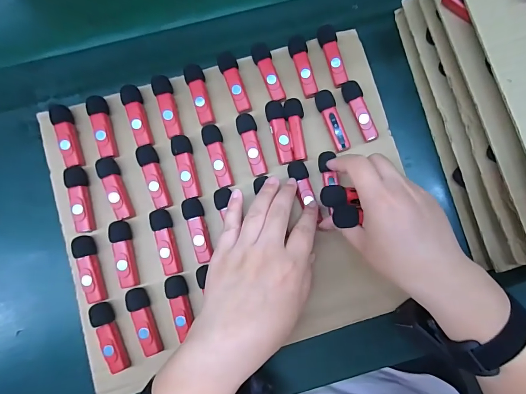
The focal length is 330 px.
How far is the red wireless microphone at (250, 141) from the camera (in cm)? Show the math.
Opposite edges: (242, 113), (262, 175)
True size across the view ≈ 6.7 cm
Apparent size = sqrt((262 - 242)^2 + (175 - 113)^2) = 65 px
Distance = focal length * true size / apparent size = 330 * 6.7 / 65 = 34.0 cm
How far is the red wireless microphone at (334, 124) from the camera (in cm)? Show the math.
Opposite edges: (321, 90), (342, 151)
True size across the view ≈ 6.7 cm
Apparent size = sqrt((342 - 321)^2 + (151 - 90)^2) = 65 px
Distance = focal length * true size / apparent size = 330 * 6.7 / 65 = 34.0 cm
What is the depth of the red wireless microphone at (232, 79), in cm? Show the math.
Opposite edges: (223, 52), (245, 112)
True size across the view ≈ 6.7 cm
Apparent size = sqrt((245 - 223)^2 + (112 - 52)^2) = 64 px
Distance = focal length * true size / apparent size = 330 * 6.7 / 64 = 34.5 cm
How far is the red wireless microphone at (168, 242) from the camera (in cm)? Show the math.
Opposite edges: (157, 209), (176, 274)
True size across the view ≈ 6.7 cm
Apparent size = sqrt((176 - 157)^2 + (274 - 209)^2) = 68 px
Distance = focal length * true size / apparent size = 330 * 6.7 / 68 = 32.5 cm
